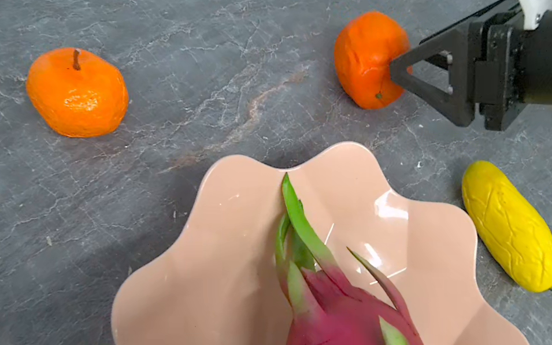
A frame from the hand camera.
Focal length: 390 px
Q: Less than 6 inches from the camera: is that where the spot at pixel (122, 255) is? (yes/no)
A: no
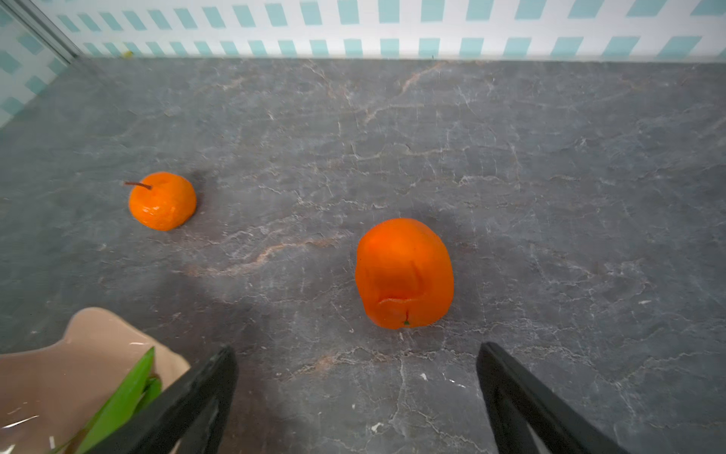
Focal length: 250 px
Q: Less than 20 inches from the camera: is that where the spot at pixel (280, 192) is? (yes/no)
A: yes
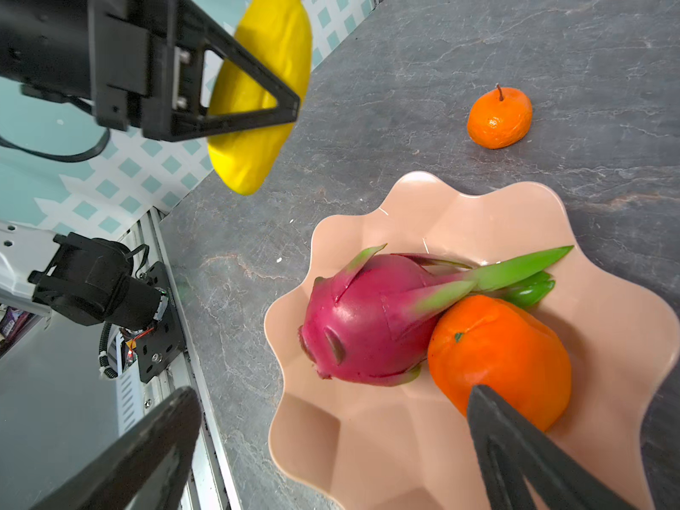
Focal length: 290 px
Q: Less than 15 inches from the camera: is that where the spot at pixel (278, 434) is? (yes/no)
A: yes
